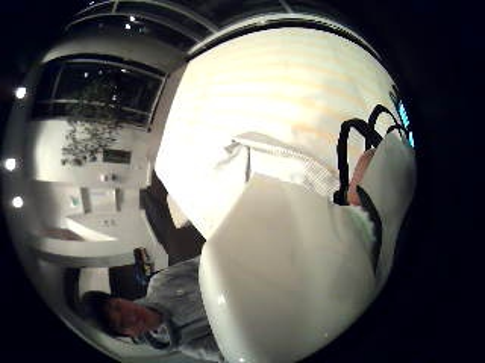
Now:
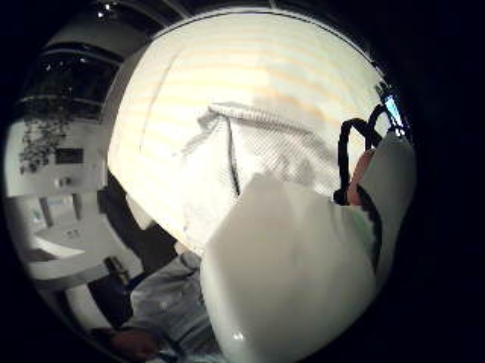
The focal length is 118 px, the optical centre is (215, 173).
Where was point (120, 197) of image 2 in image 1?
[161, 197]
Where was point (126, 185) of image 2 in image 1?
[169, 188]
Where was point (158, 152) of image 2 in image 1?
[197, 165]
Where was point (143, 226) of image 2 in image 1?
[178, 224]
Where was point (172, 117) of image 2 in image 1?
[208, 139]
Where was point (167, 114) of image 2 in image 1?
[205, 136]
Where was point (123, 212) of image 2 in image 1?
[162, 211]
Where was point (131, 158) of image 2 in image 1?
[175, 167]
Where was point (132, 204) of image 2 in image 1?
[172, 205]
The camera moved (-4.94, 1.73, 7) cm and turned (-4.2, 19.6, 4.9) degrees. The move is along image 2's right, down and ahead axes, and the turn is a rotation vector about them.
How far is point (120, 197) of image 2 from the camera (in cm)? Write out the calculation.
Match in image 1: (161, 197)
Lens distortion: too large to triangulate
Depth by eye: about 193.3 cm
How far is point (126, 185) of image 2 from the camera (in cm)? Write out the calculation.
Match in image 1: (169, 188)
Lens distortion: too large to triangulate
Depth by eye: about 47.3 cm
